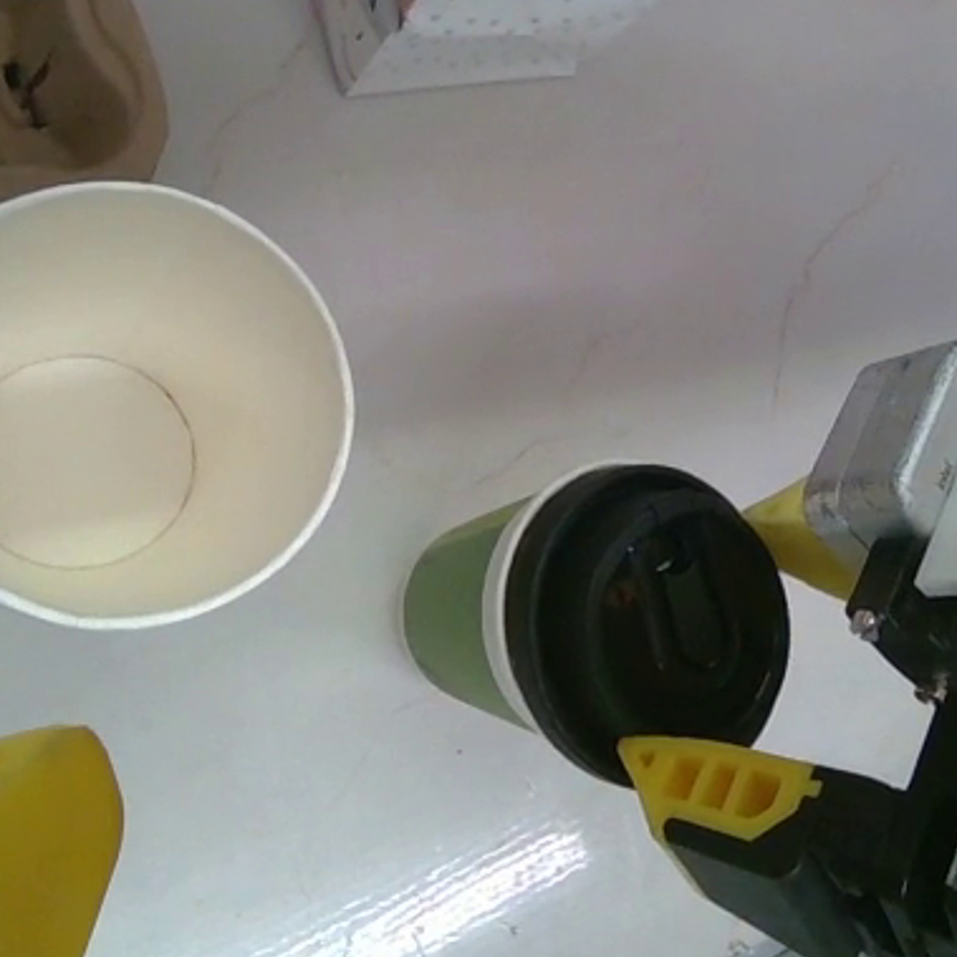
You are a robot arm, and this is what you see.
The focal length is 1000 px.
For alignment with the takeout coffee at (645, 622), what lateral step should the arm take? Measure in m. No need to be exact. Reply in plain English.
=> 0.01 meters to the right or so.
Along the line the hand is pointing, how far ahead of the fingertips does the takeout coffee at (645, 622) lie? Measure in m. No need to be exact. Reply in plain English.
=> Approx. 0.14 meters.
